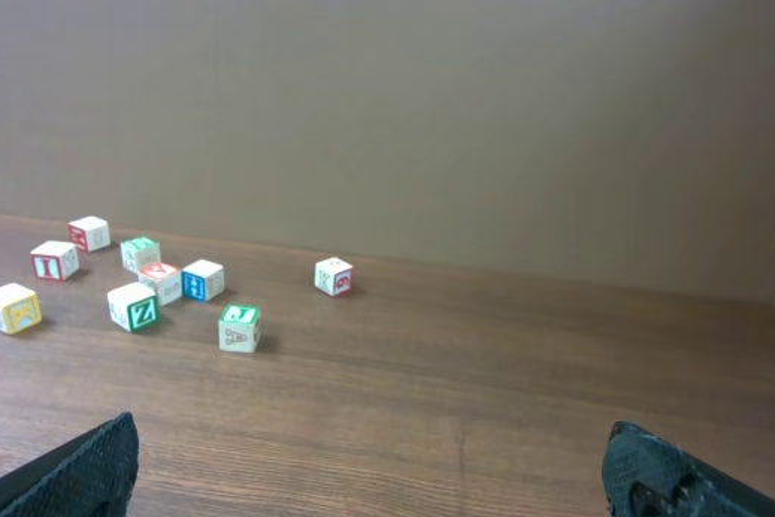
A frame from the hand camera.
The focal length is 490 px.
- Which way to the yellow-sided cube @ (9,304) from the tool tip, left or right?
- Left.
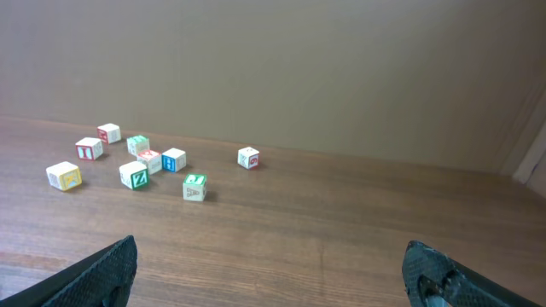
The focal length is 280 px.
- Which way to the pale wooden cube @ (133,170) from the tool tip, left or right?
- Left.
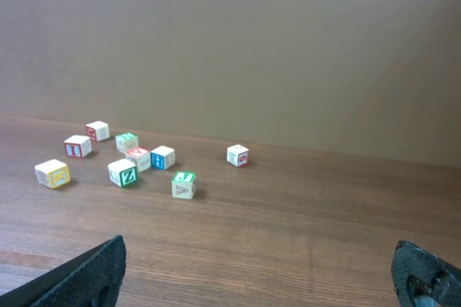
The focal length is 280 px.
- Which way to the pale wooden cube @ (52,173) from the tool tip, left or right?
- Left.
